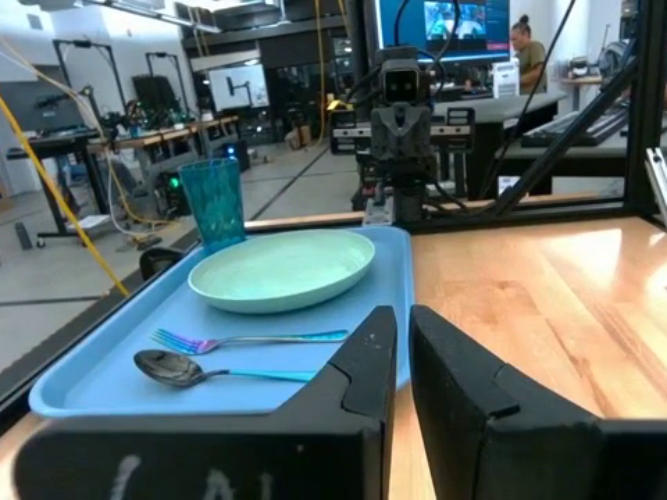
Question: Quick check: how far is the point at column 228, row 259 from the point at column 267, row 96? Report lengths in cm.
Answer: 511.0 centimeters

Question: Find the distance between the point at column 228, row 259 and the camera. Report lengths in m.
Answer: 0.667 meters

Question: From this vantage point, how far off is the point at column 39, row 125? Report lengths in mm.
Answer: 4364 millimeters

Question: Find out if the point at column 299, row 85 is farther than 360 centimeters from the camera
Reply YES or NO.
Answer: YES

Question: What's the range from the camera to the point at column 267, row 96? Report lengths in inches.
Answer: 212.5 inches

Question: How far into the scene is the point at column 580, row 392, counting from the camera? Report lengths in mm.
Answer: 335 millimeters

